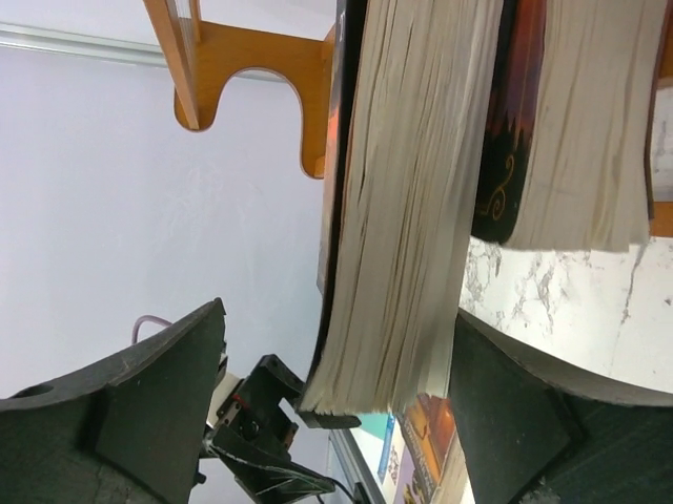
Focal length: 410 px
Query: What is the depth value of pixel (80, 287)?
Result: 30.1 in
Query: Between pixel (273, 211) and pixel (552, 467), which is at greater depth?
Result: Pixel (273, 211)
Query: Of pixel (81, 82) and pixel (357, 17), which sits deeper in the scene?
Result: Pixel (81, 82)
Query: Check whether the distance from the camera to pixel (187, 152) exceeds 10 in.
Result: Yes
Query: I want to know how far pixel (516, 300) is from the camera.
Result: 14.7 in
